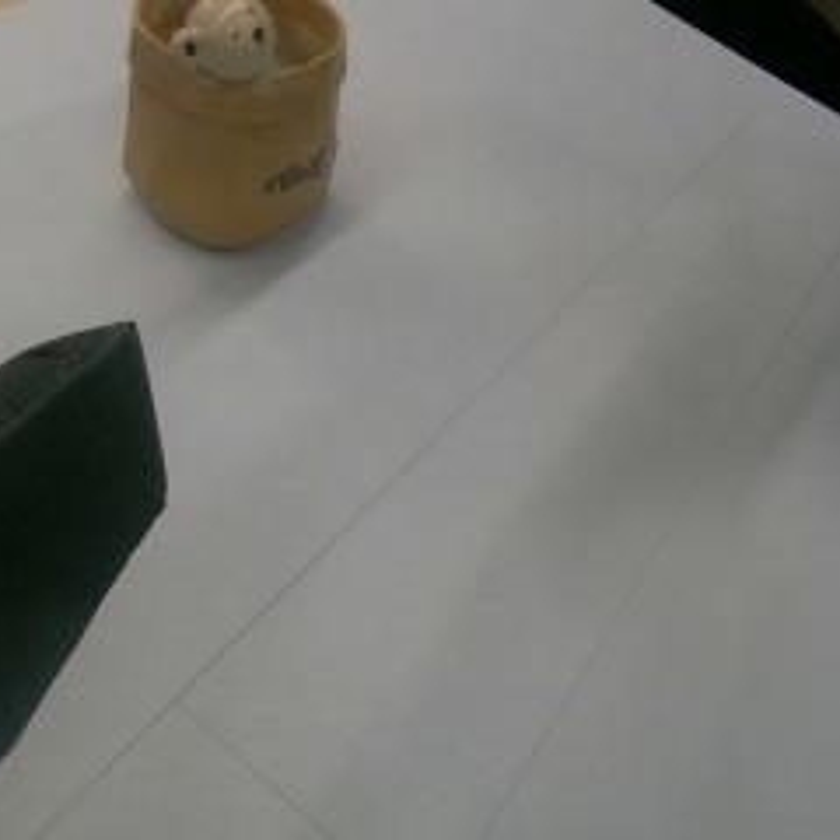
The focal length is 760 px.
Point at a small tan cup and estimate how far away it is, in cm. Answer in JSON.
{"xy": [229, 148], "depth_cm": 27.3}
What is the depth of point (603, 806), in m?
0.230
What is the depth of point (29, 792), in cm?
19.4
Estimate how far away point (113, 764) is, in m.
0.202
